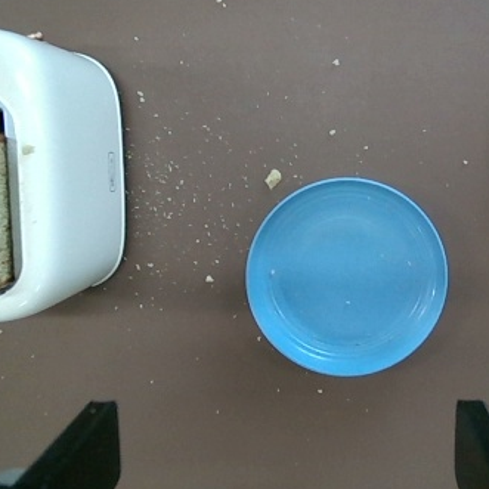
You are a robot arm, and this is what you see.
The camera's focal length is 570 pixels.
From the camera's view, to reach the white toaster at column 70, row 176, which way must the blue plate at column 346, row 275 travel horizontally? Answer: Left
In image coordinates, must the blue plate at column 346, row 275 move up or down to reach the white toaster at column 70, row 176? Answer: Up
